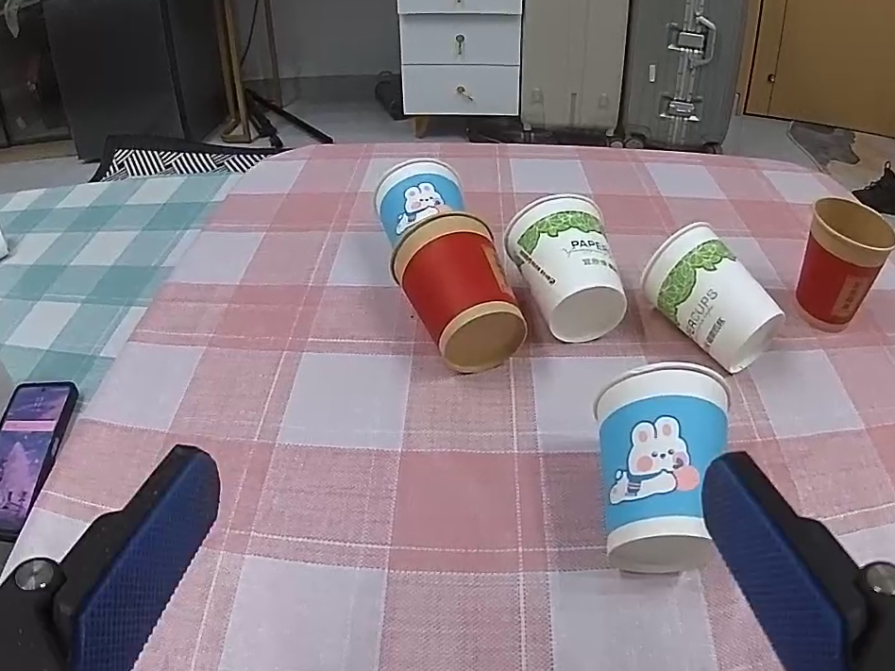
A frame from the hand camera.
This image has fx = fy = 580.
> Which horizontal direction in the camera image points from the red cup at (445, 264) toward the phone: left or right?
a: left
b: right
a
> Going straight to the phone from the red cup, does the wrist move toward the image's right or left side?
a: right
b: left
b
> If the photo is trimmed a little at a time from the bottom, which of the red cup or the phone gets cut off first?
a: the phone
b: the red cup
a
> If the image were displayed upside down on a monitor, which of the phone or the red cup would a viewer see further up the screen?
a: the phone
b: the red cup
a
